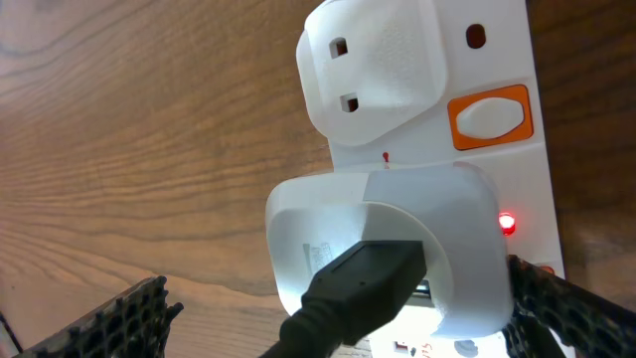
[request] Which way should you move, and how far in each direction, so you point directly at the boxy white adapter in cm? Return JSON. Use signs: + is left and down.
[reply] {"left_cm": -3.0, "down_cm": -6.2}
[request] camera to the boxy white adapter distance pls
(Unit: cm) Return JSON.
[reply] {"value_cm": 9.5}
